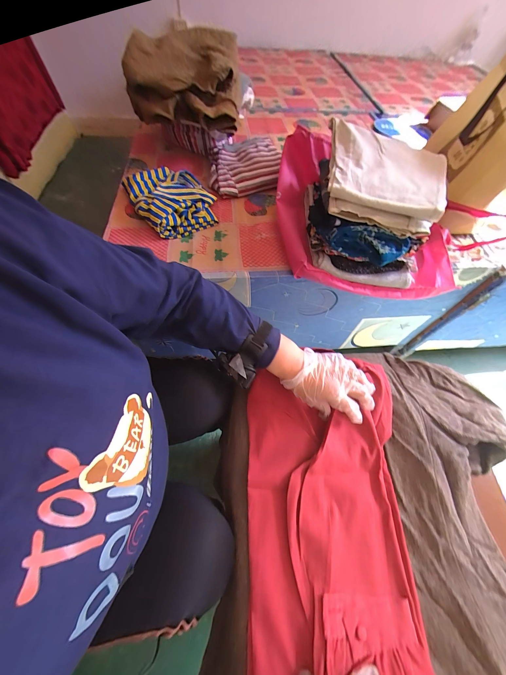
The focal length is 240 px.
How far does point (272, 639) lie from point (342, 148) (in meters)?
0.82

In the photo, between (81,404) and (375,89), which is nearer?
(81,404)

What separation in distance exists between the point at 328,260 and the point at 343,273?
44 millimetres

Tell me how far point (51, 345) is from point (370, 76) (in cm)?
191.9

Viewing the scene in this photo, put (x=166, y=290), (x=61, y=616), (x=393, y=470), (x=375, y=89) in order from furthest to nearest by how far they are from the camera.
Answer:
(x=375, y=89) > (x=393, y=470) > (x=166, y=290) > (x=61, y=616)

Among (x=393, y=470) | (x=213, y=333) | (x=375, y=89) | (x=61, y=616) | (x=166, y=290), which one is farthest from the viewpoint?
(x=375, y=89)

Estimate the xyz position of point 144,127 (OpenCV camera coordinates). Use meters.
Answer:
(-0.382, -0.742, 0.850)

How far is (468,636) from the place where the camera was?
0.33m

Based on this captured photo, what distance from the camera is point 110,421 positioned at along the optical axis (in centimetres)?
21.9

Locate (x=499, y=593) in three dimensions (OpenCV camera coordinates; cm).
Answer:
(35.1, 36.4, 34.3)

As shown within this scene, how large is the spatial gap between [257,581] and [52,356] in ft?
1.31

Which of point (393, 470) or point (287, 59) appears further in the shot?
point (287, 59)

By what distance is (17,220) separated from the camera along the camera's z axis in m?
0.18

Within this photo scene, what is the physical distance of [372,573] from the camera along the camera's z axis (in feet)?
1.15

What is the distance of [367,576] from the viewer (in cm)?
34.8

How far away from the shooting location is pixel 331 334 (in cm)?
78.2

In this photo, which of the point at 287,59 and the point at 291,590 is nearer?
the point at 291,590

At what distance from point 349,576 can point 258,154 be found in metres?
0.94

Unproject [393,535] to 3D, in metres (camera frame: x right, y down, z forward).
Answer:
(0.219, 0.308, 0.376)

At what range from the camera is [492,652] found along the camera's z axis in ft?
1.03

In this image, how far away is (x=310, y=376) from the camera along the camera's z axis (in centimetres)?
39.1

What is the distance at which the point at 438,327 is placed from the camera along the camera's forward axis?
2.635ft

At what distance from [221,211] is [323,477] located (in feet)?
2.13
